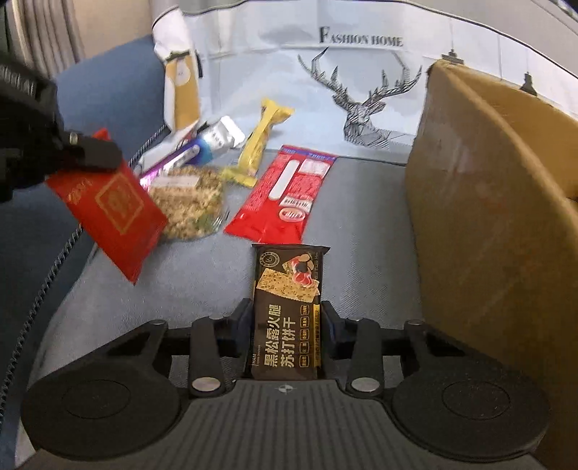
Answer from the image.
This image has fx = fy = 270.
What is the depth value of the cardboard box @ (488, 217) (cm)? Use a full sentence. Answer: The distance from the camera to the cardboard box @ (488, 217) is 9.7 centimetres.
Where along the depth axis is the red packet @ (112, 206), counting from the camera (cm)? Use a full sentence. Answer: The estimated depth of the red packet @ (112, 206) from the camera is 12.5 centimetres.
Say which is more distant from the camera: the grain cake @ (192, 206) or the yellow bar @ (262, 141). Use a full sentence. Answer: Between the yellow bar @ (262, 141) and the grain cake @ (192, 206), the one that lies farther from the camera is the yellow bar.
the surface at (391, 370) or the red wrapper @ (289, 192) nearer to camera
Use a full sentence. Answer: Comparing the surface at (391, 370) with the red wrapper @ (289, 192), the nearer to the camera is the surface at (391, 370).
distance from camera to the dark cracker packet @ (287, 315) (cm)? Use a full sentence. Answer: The camera sees the dark cracker packet @ (287, 315) at a depth of 13.8 centimetres.
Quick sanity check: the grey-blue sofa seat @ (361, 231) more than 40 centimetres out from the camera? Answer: No
